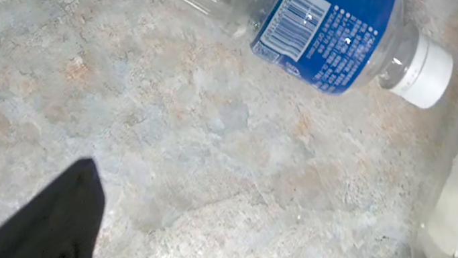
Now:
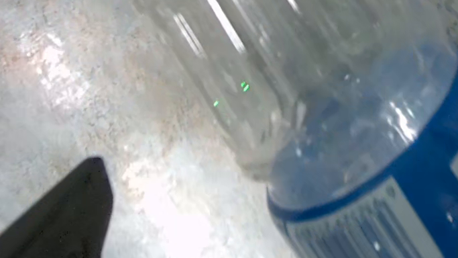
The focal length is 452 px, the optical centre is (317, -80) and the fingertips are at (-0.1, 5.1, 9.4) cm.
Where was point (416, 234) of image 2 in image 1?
out of view
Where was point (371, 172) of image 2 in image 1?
out of view
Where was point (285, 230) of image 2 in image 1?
[261, 43]
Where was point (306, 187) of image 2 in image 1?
[260, 14]
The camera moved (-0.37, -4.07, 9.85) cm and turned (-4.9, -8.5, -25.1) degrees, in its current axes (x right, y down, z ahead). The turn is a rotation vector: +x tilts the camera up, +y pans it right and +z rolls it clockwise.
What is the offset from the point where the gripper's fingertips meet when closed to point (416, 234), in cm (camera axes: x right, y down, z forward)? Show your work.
In image 1: out of view, so can't triangulate
Depth ≈ 9.0 cm
Right of the camera ≈ 2.0 cm
Down from the camera ≈ 5.8 cm
Offset = (right, down, depth) - fingertips = (2.0, 5.8, 9.0) - (-0.1, 5.1, 9.4) = (2.1, 0.7, -0.4) cm
Would the fingertips close on that exact spot? maybe
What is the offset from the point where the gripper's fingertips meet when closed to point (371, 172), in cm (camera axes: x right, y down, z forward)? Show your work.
In image 1: out of view, so can't triangulate
Depth ≈ 9.3 cm
Right of the camera ≈ 1.1 cm
Down from the camera ≈ 4.8 cm
Offset = (right, down, depth) - fingertips = (1.1, 4.8, 9.3) - (-0.1, 5.1, 9.4) = (1.2, -0.3, -0.1) cm
Would the fingertips close on that exact spot? yes
